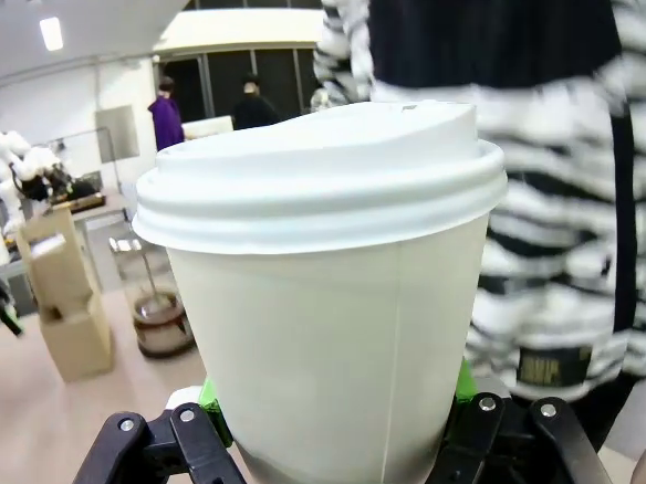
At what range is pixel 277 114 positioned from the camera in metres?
4.415

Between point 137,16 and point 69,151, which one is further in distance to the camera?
point 69,151

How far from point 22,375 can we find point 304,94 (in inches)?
275.67

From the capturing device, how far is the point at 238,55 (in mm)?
6166

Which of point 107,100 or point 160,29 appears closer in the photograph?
point 160,29

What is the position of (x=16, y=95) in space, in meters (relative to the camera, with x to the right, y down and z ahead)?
(-4.622, -2.236, 4.514)

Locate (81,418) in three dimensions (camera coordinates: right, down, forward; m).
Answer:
(-0.303, 0.222, 0.408)

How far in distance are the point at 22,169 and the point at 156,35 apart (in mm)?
3796

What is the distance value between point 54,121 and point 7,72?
45.70 inches

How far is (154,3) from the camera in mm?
3377

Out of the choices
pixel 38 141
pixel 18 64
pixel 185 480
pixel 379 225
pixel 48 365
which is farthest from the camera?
pixel 38 141

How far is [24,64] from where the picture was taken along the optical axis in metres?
4.006

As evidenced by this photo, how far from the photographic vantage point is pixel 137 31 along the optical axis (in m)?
4.229

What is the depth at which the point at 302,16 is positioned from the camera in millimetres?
6265

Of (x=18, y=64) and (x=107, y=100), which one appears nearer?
(x=18, y=64)

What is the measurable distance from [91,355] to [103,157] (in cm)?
591.4

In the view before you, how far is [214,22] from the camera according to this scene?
5.584m

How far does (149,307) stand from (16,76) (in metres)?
6.320

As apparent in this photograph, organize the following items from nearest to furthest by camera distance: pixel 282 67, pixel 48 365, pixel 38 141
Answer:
1. pixel 48 365
2. pixel 38 141
3. pixel 282 67

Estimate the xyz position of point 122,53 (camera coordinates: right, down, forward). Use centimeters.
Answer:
(-302.8, -287.4, 510.8)

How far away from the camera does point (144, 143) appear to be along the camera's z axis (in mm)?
5692

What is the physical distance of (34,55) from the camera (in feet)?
12.447

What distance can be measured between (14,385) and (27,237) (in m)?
0.236
